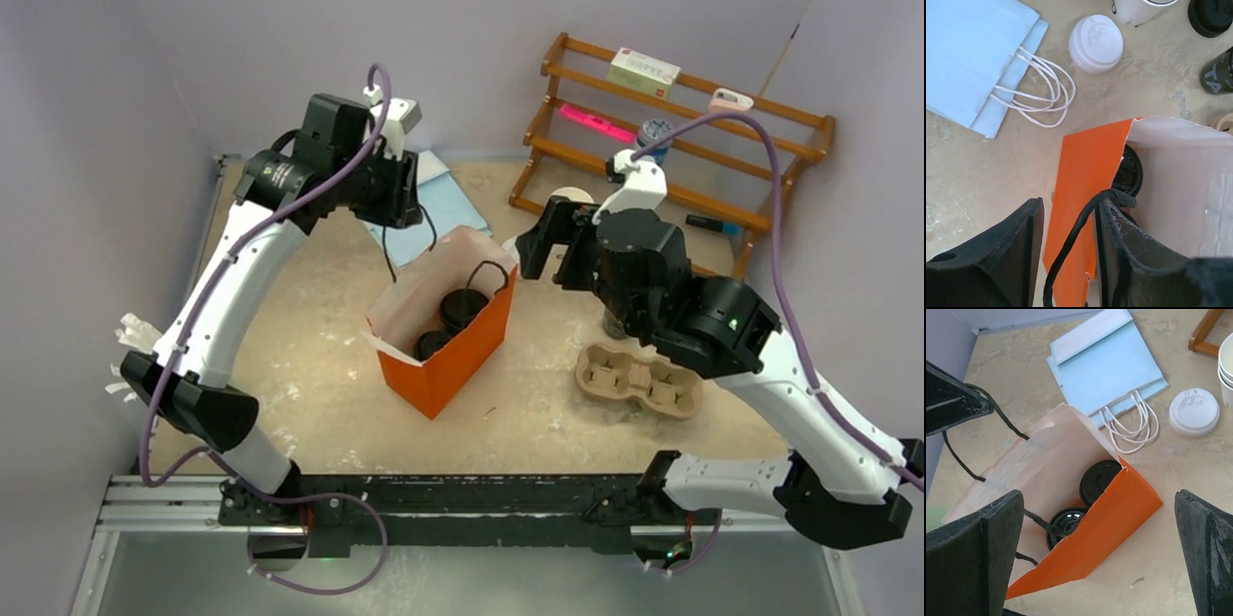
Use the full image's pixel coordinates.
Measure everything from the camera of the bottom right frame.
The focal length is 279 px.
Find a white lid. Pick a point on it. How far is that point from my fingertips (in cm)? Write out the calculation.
Where the fingertips would meet: pixel (1098, 495), depth ≈ 15.0 cm
White lid: pixel (1194, 411), depth ≈ 50.4 cm
Ahead = object depth − fingertip depth = 50.4 − 15.0 = 35.4 cm
Right of the fingertips ≈ 17.0 cm
Down from the fingertips ≈ -11.6 cm
Total distance = √(ahead² + right² + down²) = √(35.4² + 17.0² + (-11.6)²) = 40.9 cm
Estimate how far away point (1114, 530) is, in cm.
39.8
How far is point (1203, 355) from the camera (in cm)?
56.0
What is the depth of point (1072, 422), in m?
0.348
